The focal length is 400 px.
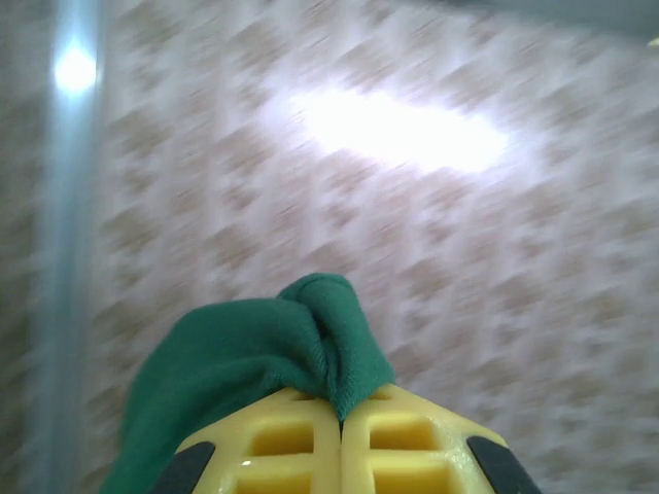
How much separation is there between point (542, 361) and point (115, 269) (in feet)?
2.133

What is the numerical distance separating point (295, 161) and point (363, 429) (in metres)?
0.504

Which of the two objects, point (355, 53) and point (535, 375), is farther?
point (535, 375)

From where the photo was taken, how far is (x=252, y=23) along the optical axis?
0.510 m

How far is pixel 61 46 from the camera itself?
1.608 feet

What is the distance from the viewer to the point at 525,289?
59.3 cm

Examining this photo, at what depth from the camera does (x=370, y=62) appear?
525 millimetres

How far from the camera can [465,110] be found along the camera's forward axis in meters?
0.541

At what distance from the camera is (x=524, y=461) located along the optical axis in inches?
25.49

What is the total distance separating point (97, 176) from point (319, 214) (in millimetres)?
306

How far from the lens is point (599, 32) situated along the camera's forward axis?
52.8 centimetres

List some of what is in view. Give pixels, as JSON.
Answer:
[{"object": "green cloth", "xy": [262, 350]}]

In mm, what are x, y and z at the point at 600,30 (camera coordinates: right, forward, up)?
(356, 528, 289)

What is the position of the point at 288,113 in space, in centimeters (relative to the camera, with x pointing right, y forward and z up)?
(-5.9, 53.3, 17.8)

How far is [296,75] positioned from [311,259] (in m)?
0.249

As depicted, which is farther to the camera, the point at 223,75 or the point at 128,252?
the point at 128,252

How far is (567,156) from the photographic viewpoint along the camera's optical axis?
0.557m
